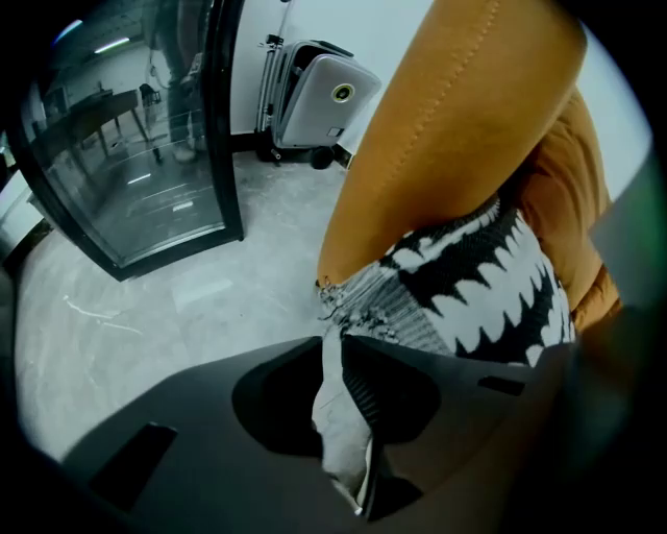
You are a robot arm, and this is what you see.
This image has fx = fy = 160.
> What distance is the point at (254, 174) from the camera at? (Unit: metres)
0.593 metres
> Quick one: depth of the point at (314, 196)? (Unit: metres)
0.628 metres
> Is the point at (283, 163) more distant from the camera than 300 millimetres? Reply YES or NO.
YES
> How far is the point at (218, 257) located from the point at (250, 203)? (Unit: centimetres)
23.3 centimetres
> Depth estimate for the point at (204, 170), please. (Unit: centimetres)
22.0 centimetres
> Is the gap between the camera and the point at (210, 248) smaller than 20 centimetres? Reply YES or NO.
NO
